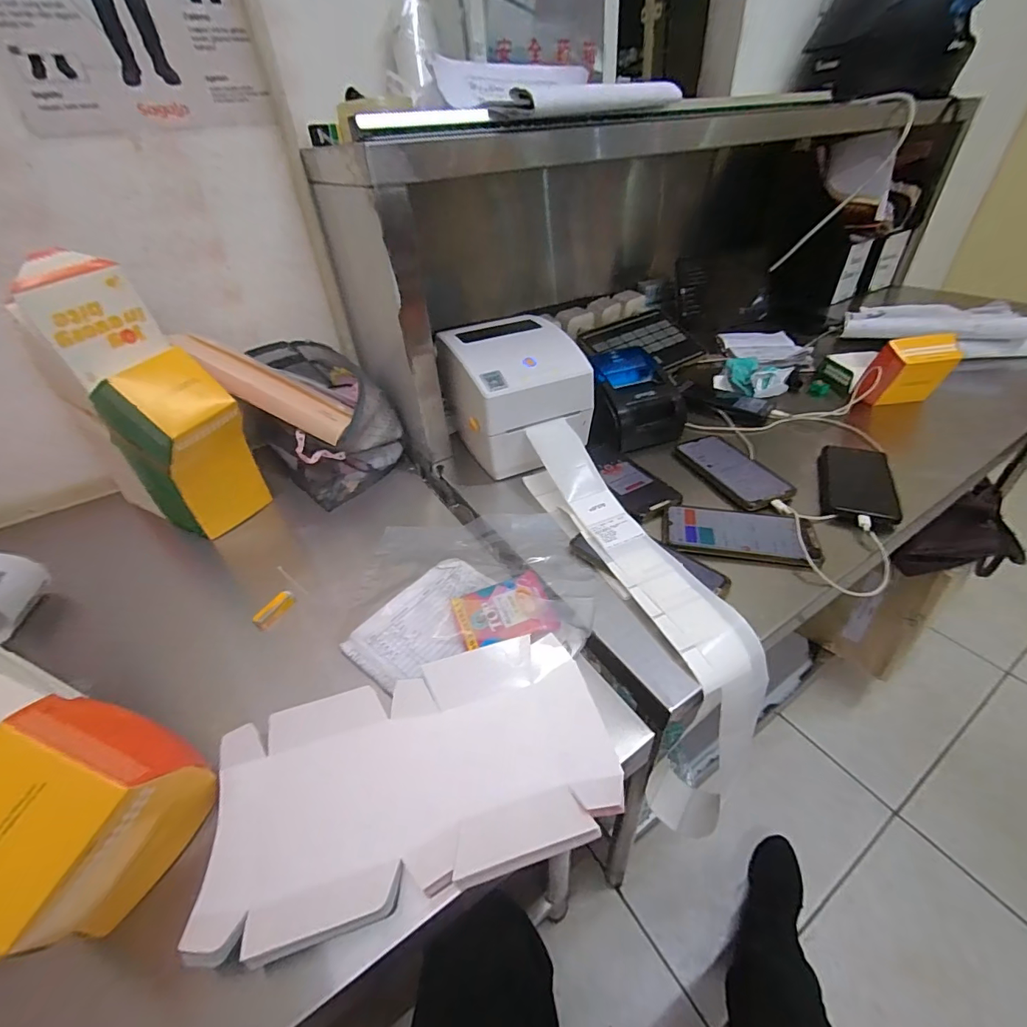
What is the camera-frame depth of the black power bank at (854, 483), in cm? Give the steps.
Edge pixels: (817, 494), (898, 494)
Actual size parallel to the image plane ≈ 10.9 cm
Apparent size = 898 - 817 = 81 px
Focal length ≈ 460 px
Distance = focal length * actual size / apparent size = 460 * 10.9 / 81 = 61.9 cm
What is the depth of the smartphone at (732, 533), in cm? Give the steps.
Edge pixels: (661, 530), (821, 550)
Actual size parallel to the image plane ≈ 19.5 cm
Apparent size = sqrt((821 - 661)^2 + (550 - 530)^2) = 161 px
Distance = focal length * actual size / apparent size = 460 * 19.5 / 161 = 55.7 cm
